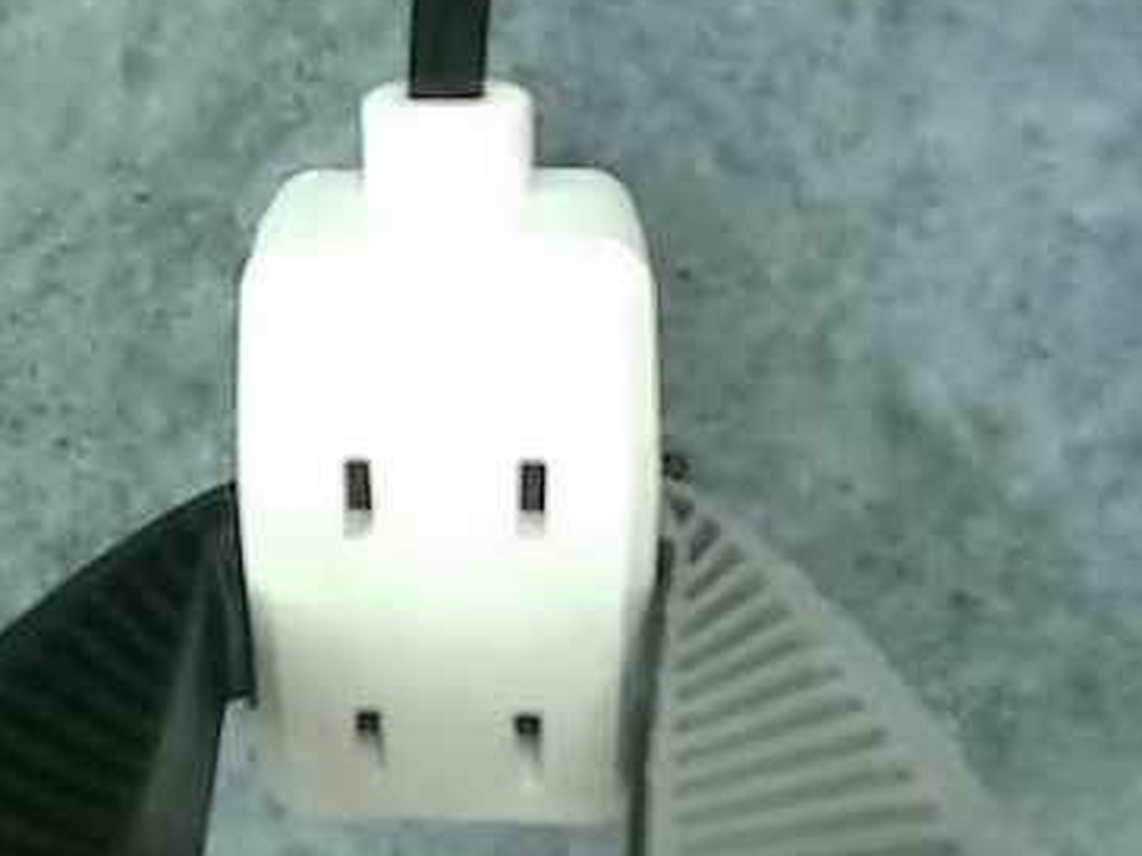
(1) How wide does the hand have to open to take the plug seen at column 448, row 410?
Options: 3.1 cm | 1.7 cm
Solution: 3.1 cm
(2) i need the depth for the plug seen at column 448, row 410
Options: 5.3 cm | 19.7 cm | 10.2 cm
Solution: 10.2 cm
(3) Length of the plug seen at column 448, row 410 (longest side)?
Options: 30.6 cm | 17.4 cm | 9.9 cm | 5.6 cm
Solution: 5.6 cm
